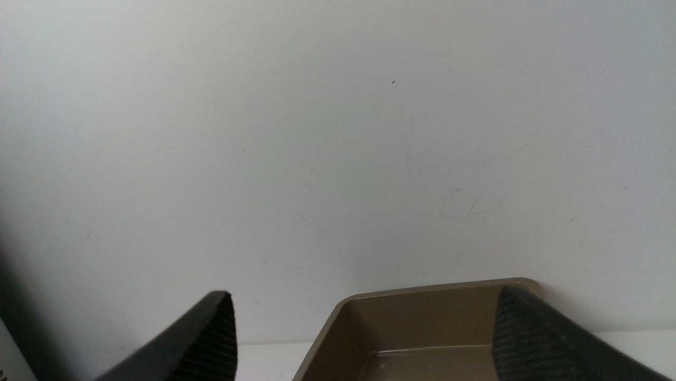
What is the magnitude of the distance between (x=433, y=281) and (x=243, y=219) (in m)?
0.332

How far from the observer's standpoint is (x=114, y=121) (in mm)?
826

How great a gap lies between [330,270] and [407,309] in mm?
144

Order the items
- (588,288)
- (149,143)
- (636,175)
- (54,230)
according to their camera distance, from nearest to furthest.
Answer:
(636,175)
(588,288)
(149,143)
(54,230)

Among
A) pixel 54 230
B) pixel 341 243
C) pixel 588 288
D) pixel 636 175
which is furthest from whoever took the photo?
pixel 54 230

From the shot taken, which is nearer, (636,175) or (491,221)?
(636,175)

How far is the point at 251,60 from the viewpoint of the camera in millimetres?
693

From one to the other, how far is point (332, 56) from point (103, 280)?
2.315ft

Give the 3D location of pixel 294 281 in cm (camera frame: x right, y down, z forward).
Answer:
(-9.2, 14.1, 82.5)

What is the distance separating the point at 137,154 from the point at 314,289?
388 mm

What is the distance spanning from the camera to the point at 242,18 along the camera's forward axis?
2.209ft

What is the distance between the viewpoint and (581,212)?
0.614m

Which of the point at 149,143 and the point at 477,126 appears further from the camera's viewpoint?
the point at 149,143

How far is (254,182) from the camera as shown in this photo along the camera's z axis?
77.5 centimetres

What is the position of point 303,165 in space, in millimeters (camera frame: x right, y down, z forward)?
(-68, -52, 731)

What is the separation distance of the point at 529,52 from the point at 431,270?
0.333m

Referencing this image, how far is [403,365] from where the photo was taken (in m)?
0.723

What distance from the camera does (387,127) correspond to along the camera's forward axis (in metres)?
0.661

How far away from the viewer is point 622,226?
603mm

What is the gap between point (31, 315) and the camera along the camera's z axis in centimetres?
115.3

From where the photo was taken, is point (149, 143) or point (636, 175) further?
point (149, 143)

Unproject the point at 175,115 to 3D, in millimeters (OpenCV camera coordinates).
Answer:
(-281, -135, 778)

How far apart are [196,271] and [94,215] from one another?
0.771 feet
